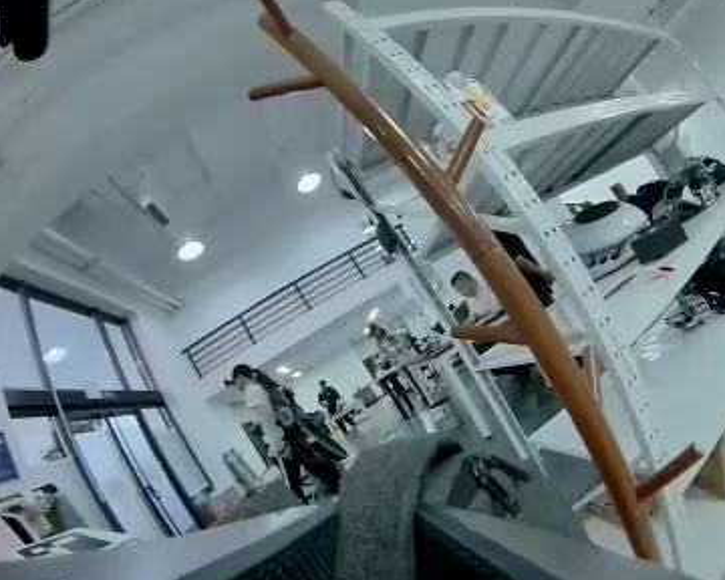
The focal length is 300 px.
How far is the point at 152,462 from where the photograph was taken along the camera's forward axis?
3523 millimetres

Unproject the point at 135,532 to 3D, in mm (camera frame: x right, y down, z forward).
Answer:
(-2768, 2704, 2418)

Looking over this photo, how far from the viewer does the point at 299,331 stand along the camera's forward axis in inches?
206.87

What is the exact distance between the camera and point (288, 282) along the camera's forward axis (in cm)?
551.8

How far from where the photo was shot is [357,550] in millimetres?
76

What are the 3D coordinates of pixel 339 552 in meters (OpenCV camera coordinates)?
(-0.009, 0.084, 0.076)

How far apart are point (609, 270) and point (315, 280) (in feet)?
16.11

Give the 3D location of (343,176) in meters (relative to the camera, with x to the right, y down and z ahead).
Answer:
(-0.072, -0.424, 1.132)

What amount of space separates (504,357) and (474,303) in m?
1.85

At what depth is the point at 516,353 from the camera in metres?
0.81

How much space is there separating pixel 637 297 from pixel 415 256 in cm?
68.5

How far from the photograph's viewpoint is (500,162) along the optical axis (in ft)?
1.06

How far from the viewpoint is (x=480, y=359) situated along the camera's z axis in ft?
3.26

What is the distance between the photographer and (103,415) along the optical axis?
3.17 meters

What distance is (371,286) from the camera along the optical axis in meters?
5.30
